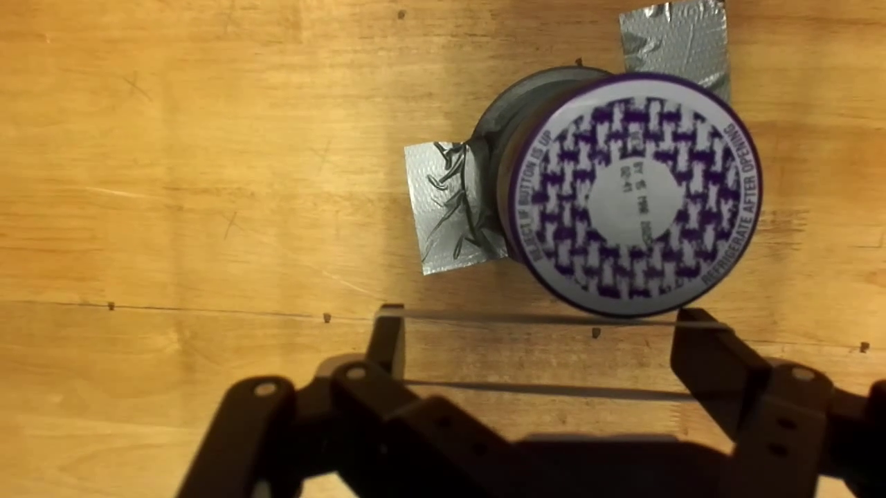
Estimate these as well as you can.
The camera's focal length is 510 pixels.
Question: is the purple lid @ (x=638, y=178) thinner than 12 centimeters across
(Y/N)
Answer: Y

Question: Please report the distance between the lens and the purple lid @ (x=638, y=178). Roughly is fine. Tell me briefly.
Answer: From the lens, the purple lid @ (x=638, y=178) is about 0.13 meters away.

